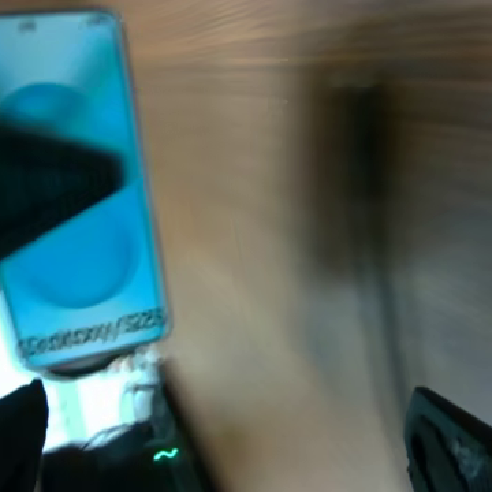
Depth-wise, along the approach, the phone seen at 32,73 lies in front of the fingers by 10 cm.
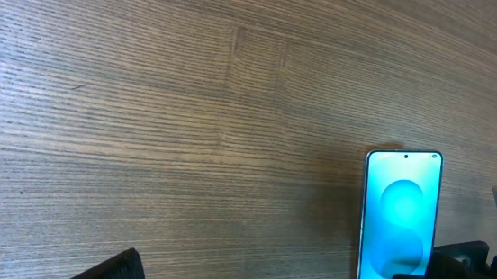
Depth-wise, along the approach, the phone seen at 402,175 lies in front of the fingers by 15 cm.
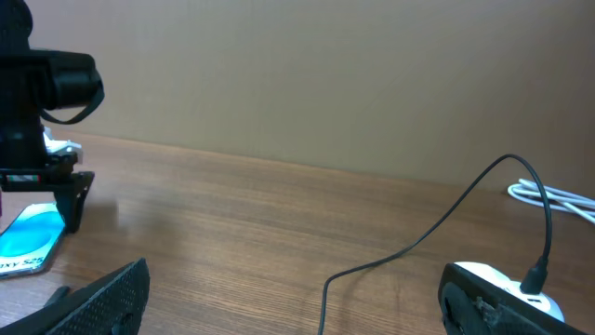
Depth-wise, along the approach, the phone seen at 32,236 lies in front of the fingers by 23 cm.
